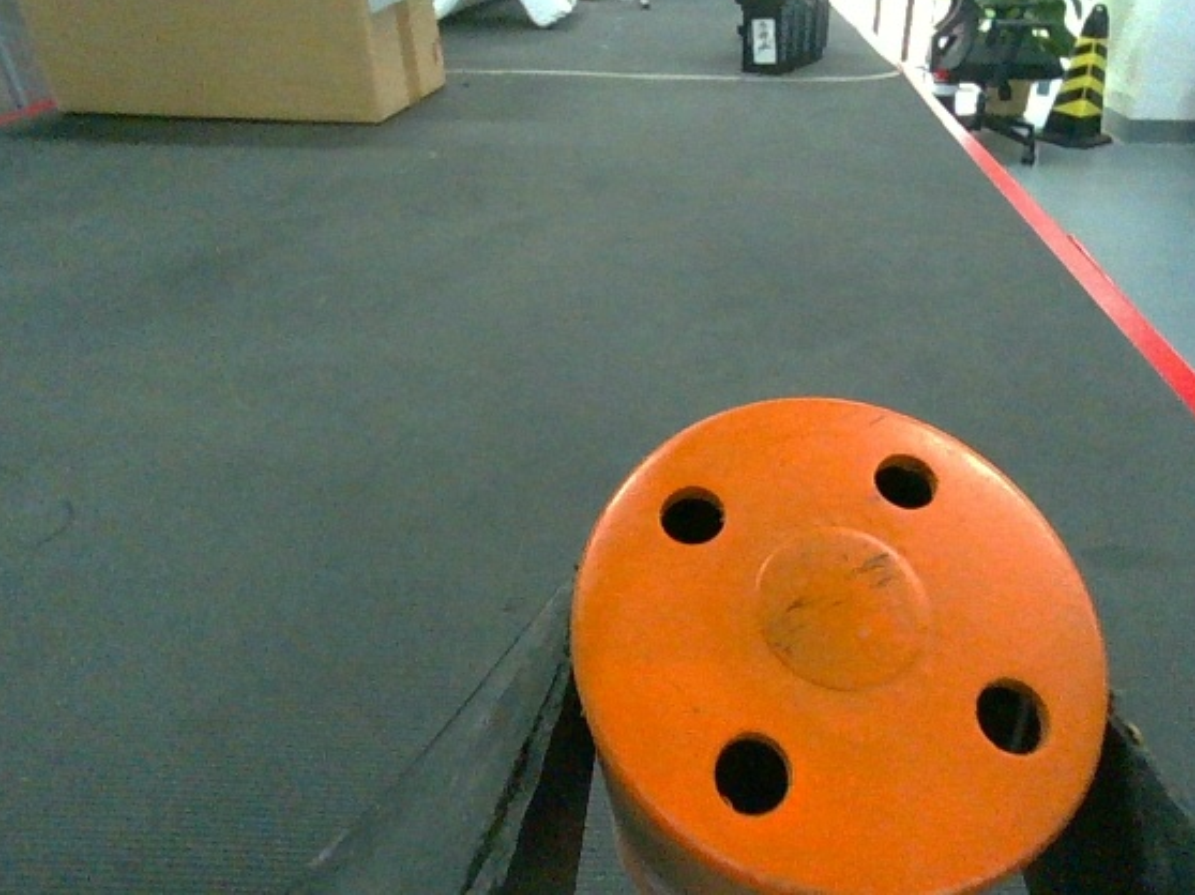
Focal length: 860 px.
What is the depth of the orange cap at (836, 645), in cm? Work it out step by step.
Real span ~ 4.5 cm
Opposite edges: (572, 645), (1101, 645)
Span in the image = 1101 - 572 = 529 px
Depth = focal length * real span / span in the image = 860 * 4.5 / 529 = 7.3 cm
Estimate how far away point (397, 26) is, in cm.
115.4
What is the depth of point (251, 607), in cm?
38.8
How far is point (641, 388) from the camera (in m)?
0.56
